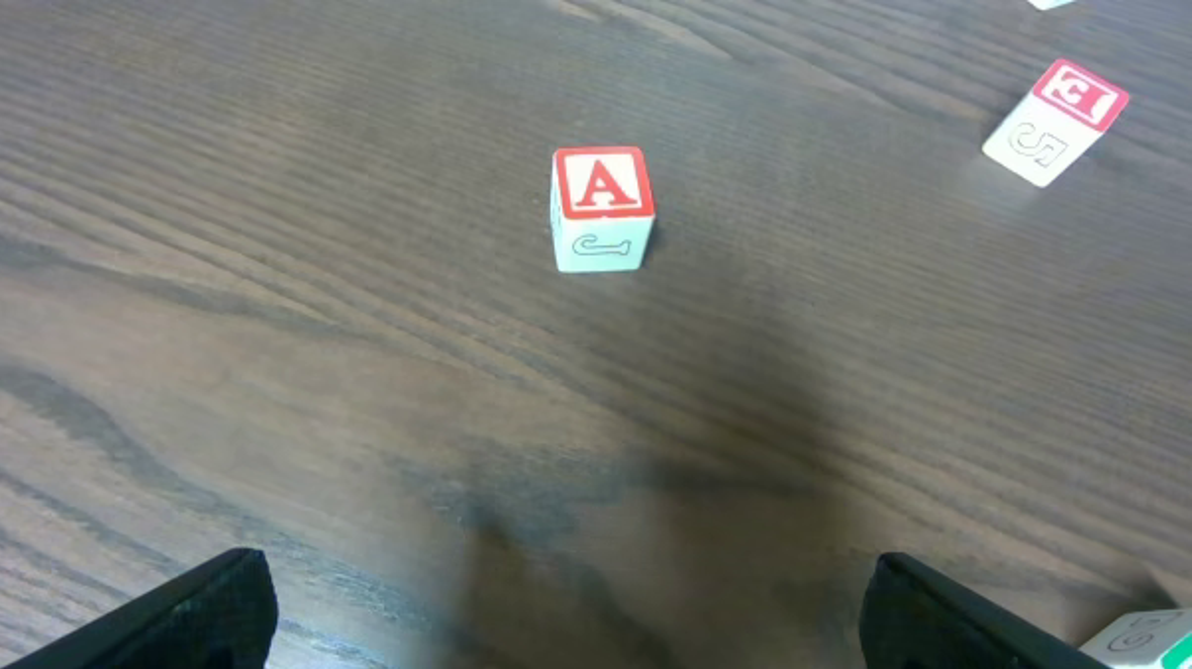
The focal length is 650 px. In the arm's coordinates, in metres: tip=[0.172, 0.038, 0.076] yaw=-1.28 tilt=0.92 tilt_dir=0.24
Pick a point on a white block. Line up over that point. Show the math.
White block: pixel (1062, 117)
Where the gripper would land: (537, 625)
Gap right in the image ≈ 0.192 m
Gap up in the image ≈ 0.176 m
Image right, in the arm's axes = (cos(yaw), sin(yaw)) = (cos(-1.28), sin(-1.28)) = (0.287, -0.958)
Image up, in the arm's axes = (-sin(yaw), cos(yaw)) = (0.958, 0.287)
Move = gap right · image right + gap up · image up = 0.192 · (0.287, -0.958) + 0.176 · (0.958, 0.287) = (0.224, -0.133) m
New position = tip + move = (0.172, 0.038) + (0.224, -0.133) = (0.396, -0.095) m
Length of the move = √(0.224² + (-0.133)²) = 0.261 m
Lined up before moving (within 0.02 m)? 0.261 ≥ 0.02, so no
